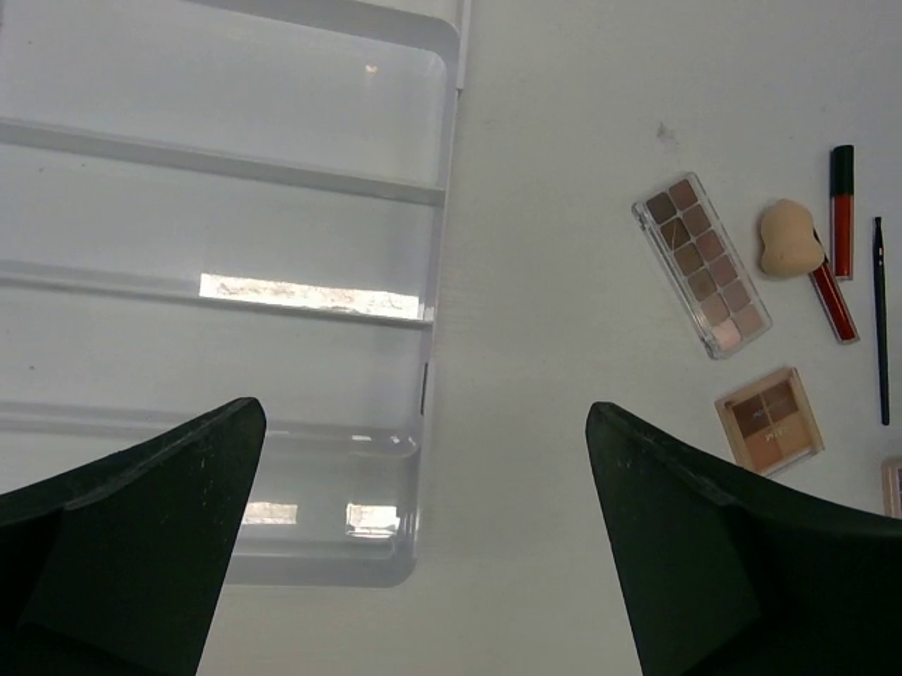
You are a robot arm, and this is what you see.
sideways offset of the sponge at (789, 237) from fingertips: 24.4 cm right.
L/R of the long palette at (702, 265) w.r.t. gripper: Right.
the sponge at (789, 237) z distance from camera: 38.0 cm.
